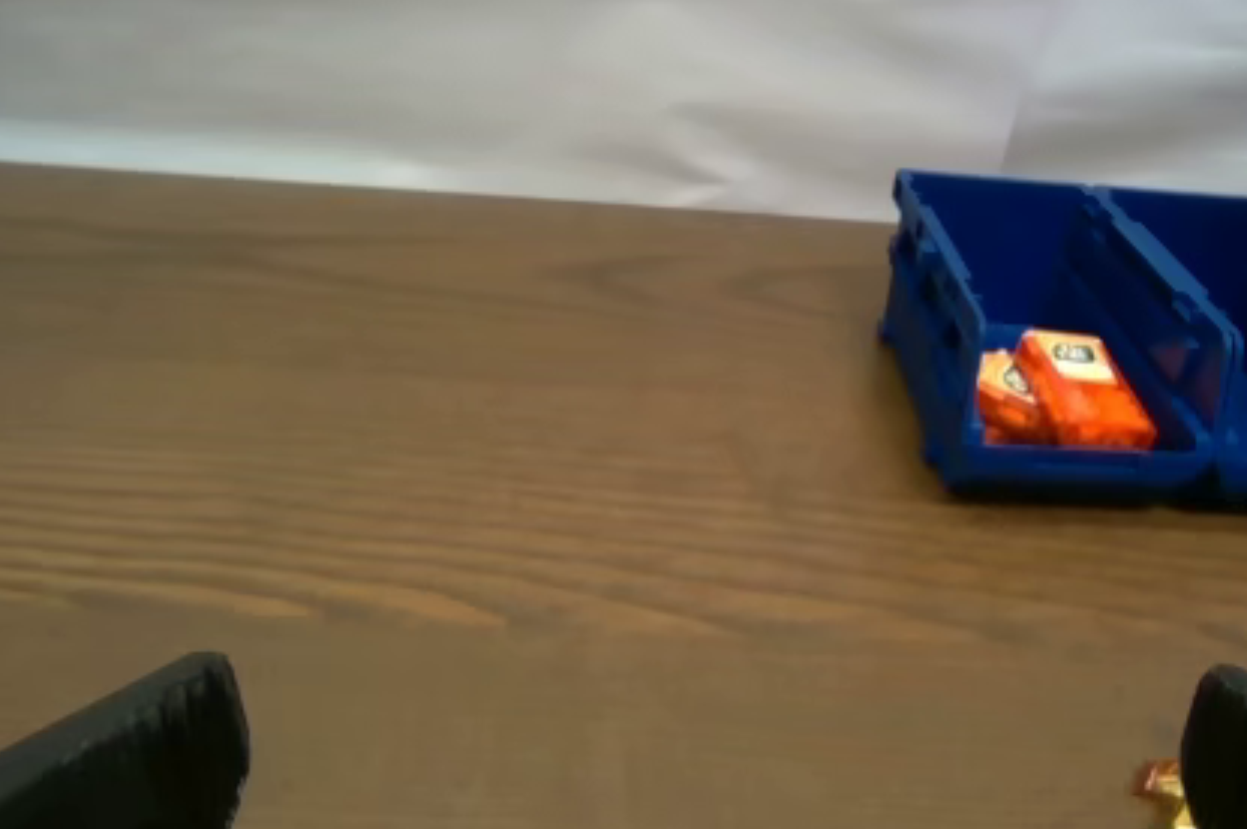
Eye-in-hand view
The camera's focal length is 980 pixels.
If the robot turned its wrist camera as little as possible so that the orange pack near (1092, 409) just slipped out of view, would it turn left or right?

Left

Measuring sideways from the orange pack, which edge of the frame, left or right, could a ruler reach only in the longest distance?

Left

